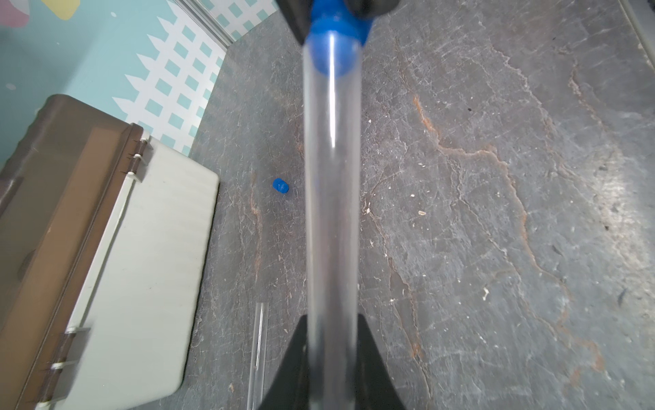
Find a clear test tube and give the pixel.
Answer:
[333,213]

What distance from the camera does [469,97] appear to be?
0.228 meters

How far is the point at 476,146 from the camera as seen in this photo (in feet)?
0.682

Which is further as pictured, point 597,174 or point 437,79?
point 437,79

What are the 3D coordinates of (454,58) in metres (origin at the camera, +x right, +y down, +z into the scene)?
(0.136, -0.146, 0.254)

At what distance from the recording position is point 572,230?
155 mm

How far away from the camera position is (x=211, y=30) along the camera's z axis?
691 millimetres

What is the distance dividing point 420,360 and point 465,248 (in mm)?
88

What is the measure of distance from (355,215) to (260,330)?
0.261m

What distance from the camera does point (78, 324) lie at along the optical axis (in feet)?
0.733

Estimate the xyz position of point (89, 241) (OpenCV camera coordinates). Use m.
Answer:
(-0.269, 0.044, 0.254)

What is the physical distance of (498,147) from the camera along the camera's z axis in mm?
198

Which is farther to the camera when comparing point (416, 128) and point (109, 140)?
point (109, 140)

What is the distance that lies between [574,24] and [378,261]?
260mm

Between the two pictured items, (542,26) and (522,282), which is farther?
(542,26)

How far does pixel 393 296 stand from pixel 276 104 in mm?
369

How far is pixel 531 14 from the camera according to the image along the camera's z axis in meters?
0.223

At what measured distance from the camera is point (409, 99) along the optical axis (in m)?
0.266
